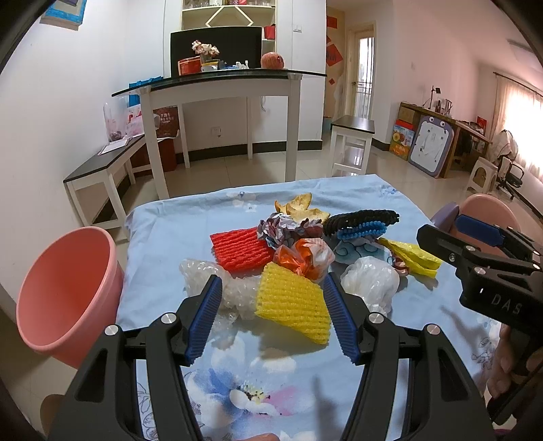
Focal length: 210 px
Give the depth of pixel (218, 120) relative to the camera.
1.65 m
depth from camera for pixel (343, 102)
2.74 m
Please tell me the depth of pixel (227, 201) as seen from the camera.
0.35 m
I'm checking: pixel (264, 111) further than 1.3 m from the camera? Write 1 for yes and 0 for no.
1
Distance, pixel (178, 73) to pixel (162, 298)?
1.57 m
What is the distance between the camera and pixel (162, 298)?
0.20 m
